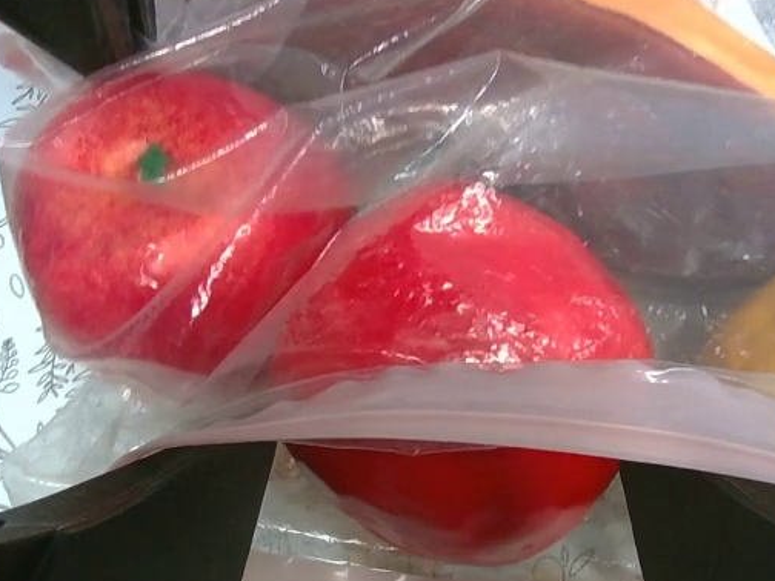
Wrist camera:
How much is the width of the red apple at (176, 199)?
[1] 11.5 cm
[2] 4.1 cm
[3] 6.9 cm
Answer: 3
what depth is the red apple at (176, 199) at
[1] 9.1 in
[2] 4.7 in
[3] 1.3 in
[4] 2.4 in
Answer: 2
